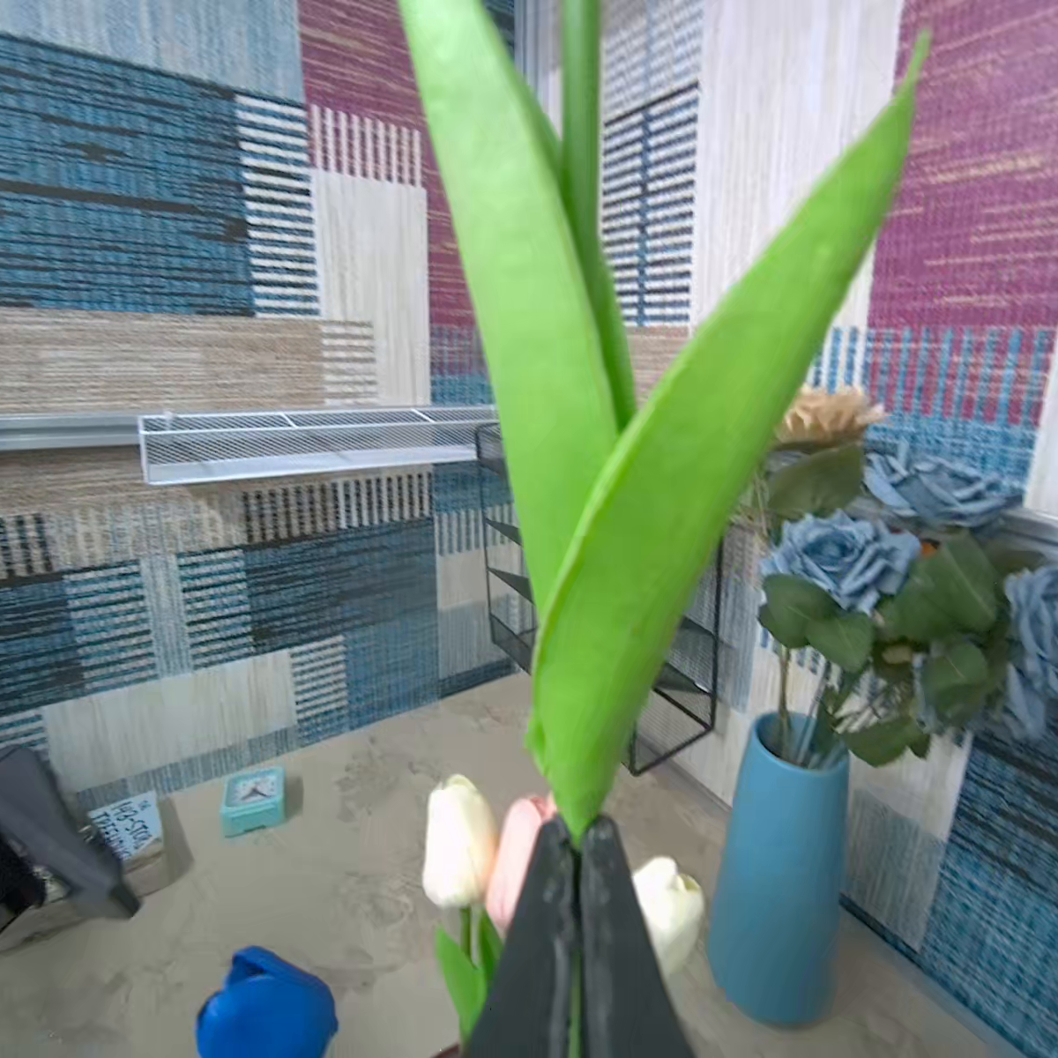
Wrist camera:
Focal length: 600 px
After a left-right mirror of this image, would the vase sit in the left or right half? left
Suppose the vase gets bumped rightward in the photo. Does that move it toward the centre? no
